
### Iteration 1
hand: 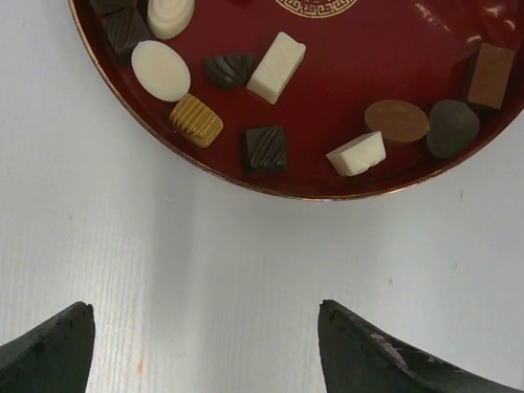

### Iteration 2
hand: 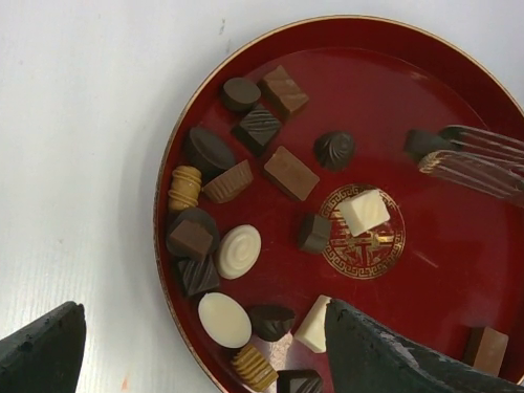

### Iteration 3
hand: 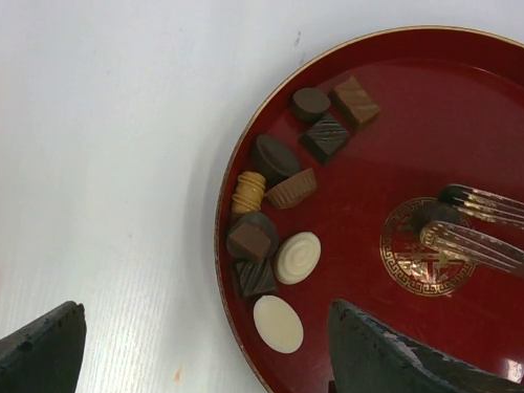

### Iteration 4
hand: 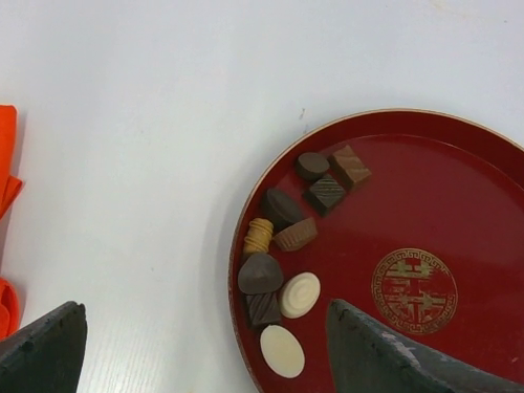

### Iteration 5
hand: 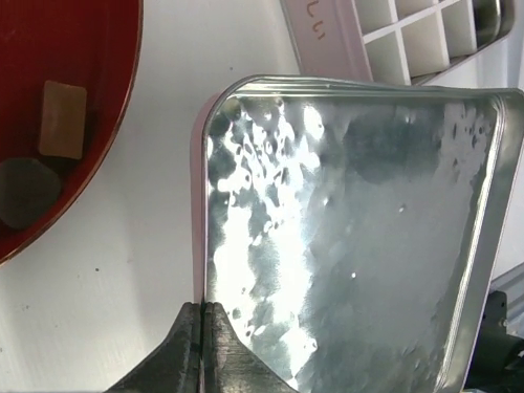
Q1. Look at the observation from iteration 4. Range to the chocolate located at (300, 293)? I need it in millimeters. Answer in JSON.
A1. {"result_mm": 344}

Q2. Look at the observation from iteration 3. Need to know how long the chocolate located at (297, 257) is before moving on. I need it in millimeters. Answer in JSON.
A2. {"result_mm": 40}

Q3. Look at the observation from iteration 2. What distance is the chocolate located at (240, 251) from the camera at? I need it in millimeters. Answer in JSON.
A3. {"result_mm": 299}

